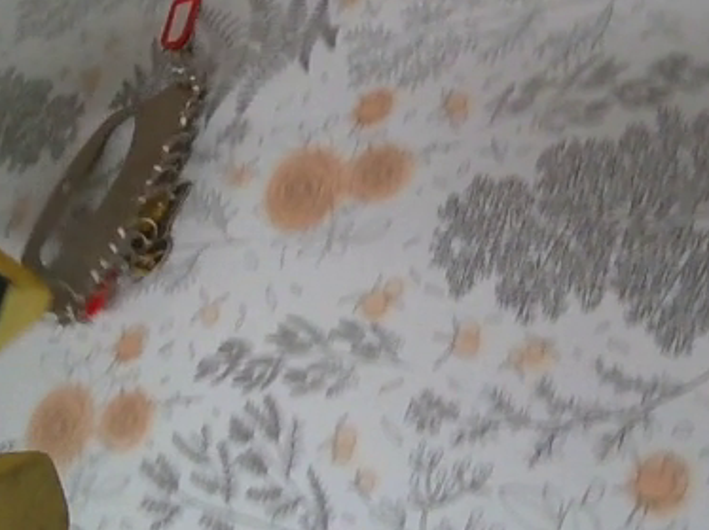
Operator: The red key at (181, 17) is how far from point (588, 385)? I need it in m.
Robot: 0.338 m.
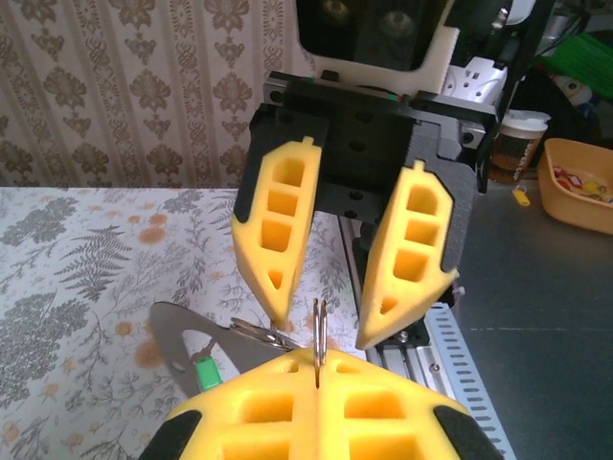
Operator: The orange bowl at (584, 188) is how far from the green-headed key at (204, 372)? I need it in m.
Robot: 0.815 m.
